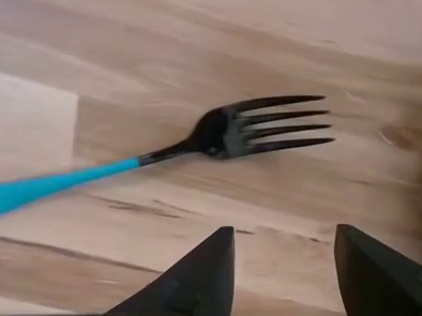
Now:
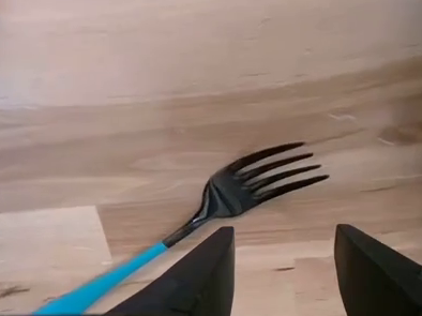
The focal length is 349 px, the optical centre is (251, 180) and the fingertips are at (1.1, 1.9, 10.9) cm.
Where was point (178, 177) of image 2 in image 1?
[178, 97]
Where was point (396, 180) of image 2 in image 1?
[380, 179]
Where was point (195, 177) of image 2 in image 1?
[195, 103]
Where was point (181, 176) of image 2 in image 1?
[181, 97]
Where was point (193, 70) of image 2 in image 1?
out of view
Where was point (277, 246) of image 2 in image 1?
[249, 207]
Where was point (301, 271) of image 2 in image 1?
[261, 240]
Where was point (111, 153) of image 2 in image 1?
[120, 45]
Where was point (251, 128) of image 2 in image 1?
[269, 74]
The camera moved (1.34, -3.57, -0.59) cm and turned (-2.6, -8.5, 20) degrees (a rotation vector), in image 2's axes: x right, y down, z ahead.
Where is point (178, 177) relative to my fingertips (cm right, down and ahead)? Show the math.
Match in image 1: (178, 97)
Lens distortion: small
With the camera's turn undone = (178, 97) rotated by (2.6, 8.5, -20) degrees = (203, 104)
Shift in y = 104 - 177 = -73 px
Pixels from centre = 104 - 180 = -76 px
Depth = (focal length × move down - pixels from centre × move ahead) / shift = (349 × (-3.57) - (-76) × (-0.59)) / (-73) = (-1245.93 - 44.84) / (-73) = -1290.77 / (-73) = 17.7 cm
Right of the camera = (x - centre x) × depth / focal length = (178 - 251) × 17.7 / 349 = -3.7 cm
Down from the camera = (y - centre y) × depth / focal length = (177 - 180) × 17.7 / 349 = -0.2 cm
Offset = (right, down, depth) - fingertips = (-3.7, -0.2, 17.7) - (1.1, 1.9, 10.9) = (-4.8, -2.1, 6.8) cm
Between the fingers? no
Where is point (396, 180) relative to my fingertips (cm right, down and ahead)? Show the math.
Match in image 1: (380, 179)
Lens distortion: small
With the camera's turn undone = (380, 179) rotated by (2.6, 8.5, -20) degrees = (431, 106)
Shift in y = 106 - 180 = -74 px
Pixels from centre = 106 - 180 = -74 px
Depth = (focal length × move down - pixels from centre × move ahead) / shift = (349 × (-3.57) - (-74) × (-0.59)) / (-74) = (-1245.93 - 43.66) / (-74) = -1289.59 / (-74) = 17.4 cm
Right of the camera = (x - centre x) × depth / focal length = (396 - 251) × 17.4 / 349 = 7.2 cm
Down from the camera = (y - centre y) × depth / focal length = (180 - 180) × 17.4 / 349 = 0.0 cm
Offset = (right, down, depth) - fingertips = (7.2, 0.0, 17.4) - (1.1, 1.9, 10.9) = (6.1, -1.9, 6.5) cm
Between the fingers? no
